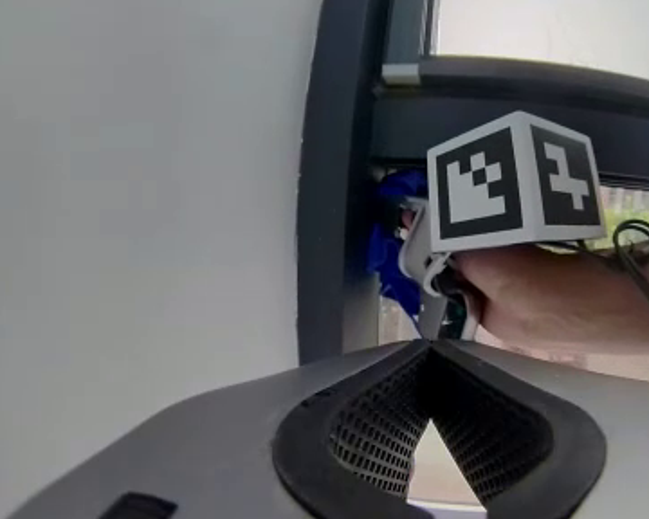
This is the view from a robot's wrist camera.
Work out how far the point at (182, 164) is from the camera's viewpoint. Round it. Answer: 14 centimetres
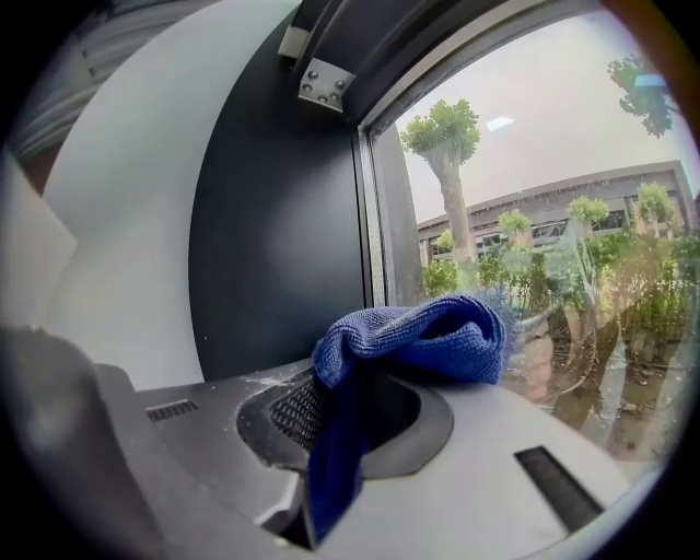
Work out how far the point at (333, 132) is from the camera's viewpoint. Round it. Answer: 12 centimetres
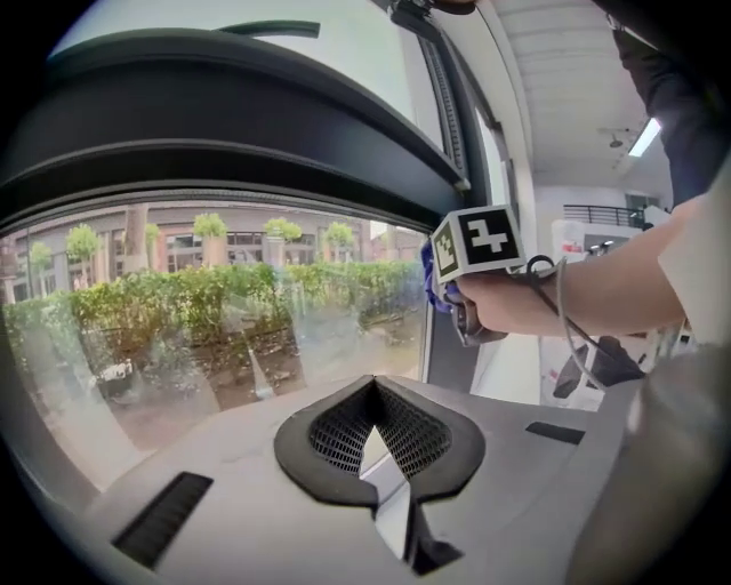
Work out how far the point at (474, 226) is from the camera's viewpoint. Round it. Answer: 14 centimetres
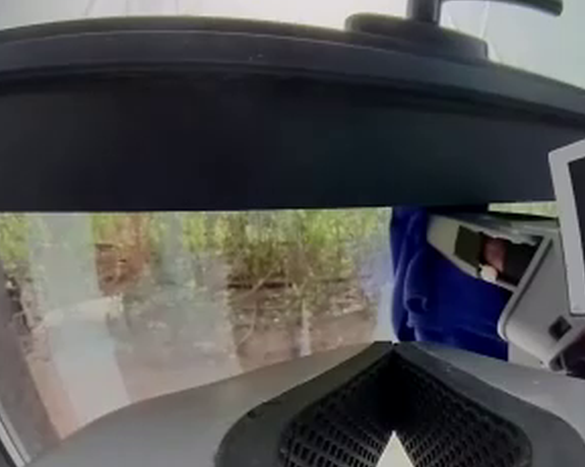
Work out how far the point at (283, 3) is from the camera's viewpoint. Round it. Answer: 19 centimetres
